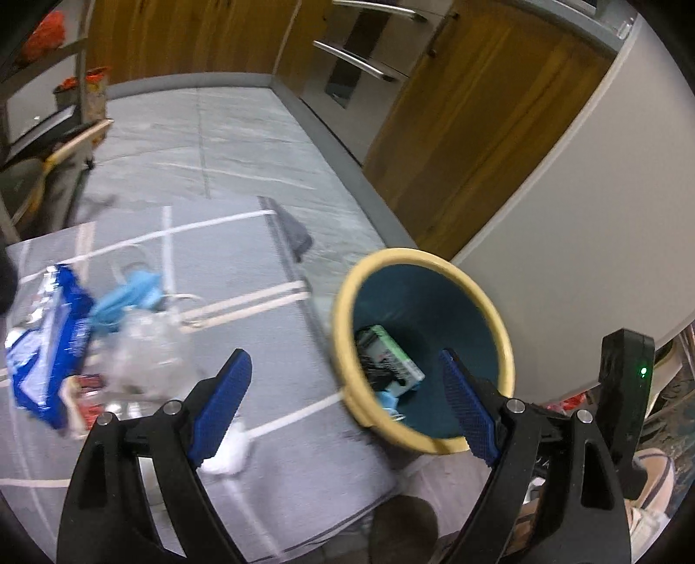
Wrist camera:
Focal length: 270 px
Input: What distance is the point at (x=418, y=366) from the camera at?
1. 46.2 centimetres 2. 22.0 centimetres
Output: 1. 46.2 centimetres
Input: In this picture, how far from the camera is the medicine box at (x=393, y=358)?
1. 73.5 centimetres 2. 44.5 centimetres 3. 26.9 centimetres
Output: 2. 44.5 centimetres
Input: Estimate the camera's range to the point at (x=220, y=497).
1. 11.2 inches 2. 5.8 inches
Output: 2. 5.8 inches
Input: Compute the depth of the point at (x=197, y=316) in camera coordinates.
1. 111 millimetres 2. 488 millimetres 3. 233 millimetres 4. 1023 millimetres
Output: 3. 233 millimetres
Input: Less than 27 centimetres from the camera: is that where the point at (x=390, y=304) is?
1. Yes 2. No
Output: 2. No
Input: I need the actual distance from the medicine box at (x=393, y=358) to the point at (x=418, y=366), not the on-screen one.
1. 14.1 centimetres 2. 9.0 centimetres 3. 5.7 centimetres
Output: 3. 5.7 centimetres
